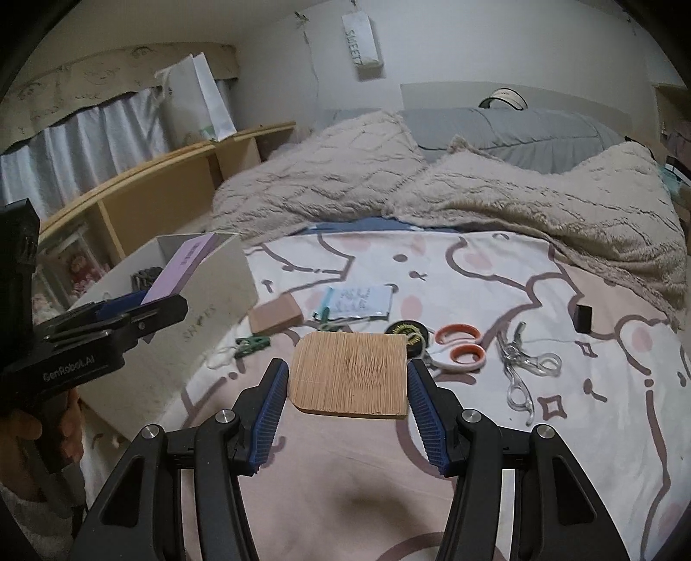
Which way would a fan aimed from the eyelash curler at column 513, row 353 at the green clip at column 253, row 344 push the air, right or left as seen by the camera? left
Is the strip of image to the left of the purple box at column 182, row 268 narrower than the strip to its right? yes
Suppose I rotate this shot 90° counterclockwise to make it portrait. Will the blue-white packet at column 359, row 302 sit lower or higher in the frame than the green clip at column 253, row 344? higher
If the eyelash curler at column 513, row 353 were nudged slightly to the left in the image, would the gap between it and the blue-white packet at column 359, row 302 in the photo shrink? yes
